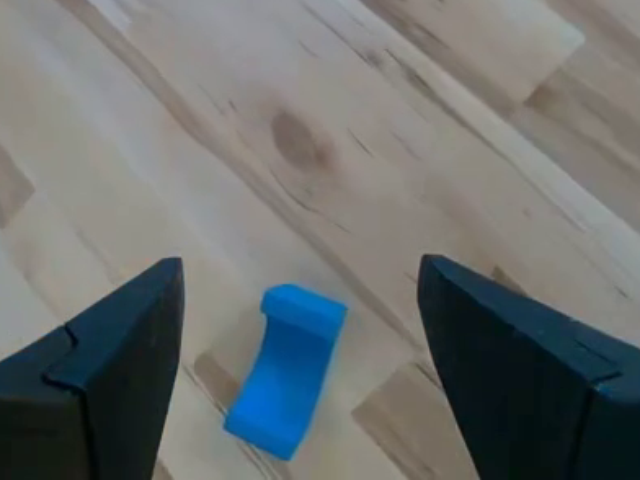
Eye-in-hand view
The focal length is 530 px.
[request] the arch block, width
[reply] 1.2 in.
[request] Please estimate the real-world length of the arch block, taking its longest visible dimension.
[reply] 2.6 in.
